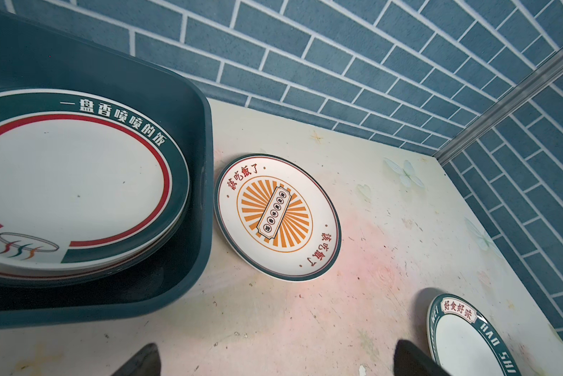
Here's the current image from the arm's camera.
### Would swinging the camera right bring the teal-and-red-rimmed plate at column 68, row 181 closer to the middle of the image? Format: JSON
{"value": "no"}

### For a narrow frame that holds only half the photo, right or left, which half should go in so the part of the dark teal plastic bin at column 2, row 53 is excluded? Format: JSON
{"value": "right"}

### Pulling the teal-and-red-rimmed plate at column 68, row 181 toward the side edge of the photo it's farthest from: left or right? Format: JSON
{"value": "right"}

